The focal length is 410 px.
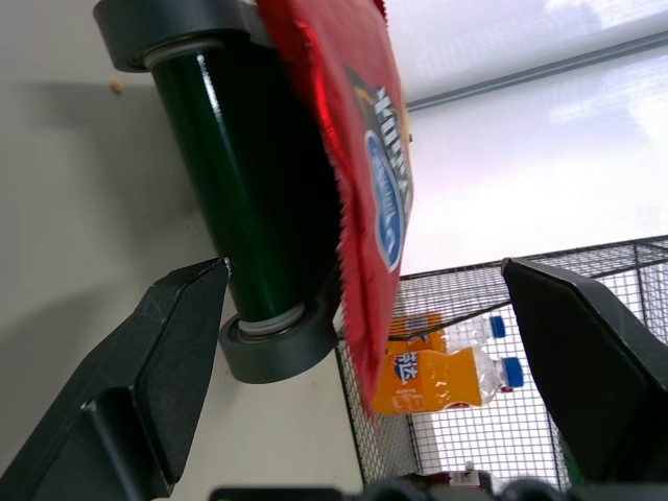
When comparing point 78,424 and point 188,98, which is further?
point 188,98

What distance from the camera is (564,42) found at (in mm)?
772

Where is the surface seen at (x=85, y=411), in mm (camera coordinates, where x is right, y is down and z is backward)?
(-34, 22, -57)

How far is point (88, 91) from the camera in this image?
15.1 cm

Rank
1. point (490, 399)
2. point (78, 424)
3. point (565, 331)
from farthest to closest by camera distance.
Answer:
point (490, 399), point (565, 331), point (78, 424)

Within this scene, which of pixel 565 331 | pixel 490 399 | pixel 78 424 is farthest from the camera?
pixel 490 399

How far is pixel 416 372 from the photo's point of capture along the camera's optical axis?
1.304ft

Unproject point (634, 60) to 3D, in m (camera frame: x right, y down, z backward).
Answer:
(0.569, -0.363, -0.769)

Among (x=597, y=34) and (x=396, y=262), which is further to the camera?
(x=597, y=34)

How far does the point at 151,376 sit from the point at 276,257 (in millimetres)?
70

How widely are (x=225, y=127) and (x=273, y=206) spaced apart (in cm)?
2.8

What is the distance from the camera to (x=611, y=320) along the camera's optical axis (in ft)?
0.23

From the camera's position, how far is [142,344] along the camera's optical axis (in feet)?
0.21

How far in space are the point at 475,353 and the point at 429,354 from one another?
44 millimetres

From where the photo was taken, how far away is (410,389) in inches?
15.59

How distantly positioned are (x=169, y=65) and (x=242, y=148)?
0.03 meters

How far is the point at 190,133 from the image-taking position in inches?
4.78

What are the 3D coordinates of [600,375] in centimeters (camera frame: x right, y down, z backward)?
(4.5, 2.1, -6.9)

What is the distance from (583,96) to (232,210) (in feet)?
2.96

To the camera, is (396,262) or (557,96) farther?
(557,96)

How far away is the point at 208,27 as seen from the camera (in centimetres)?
11.1

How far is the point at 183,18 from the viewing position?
10.8 centimetres

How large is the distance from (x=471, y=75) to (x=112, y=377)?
35.43 inches
